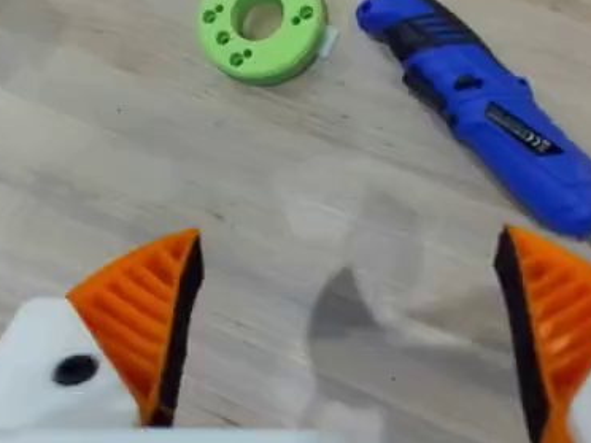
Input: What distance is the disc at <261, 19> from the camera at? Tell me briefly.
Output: I'd say 41.9 cm.
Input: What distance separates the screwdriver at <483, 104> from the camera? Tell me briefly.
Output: About 33.7 cm.
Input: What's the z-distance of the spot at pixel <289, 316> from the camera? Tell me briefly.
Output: Around 39.3 cm.
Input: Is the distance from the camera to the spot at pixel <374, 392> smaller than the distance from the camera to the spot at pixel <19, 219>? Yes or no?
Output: Yes.
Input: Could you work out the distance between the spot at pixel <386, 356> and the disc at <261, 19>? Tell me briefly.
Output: Just about 25.2 cm.
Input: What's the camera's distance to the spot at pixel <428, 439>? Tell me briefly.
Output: 36.5 cm from the camera.
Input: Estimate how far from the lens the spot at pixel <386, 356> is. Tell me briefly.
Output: The depth is 37.7 cm.
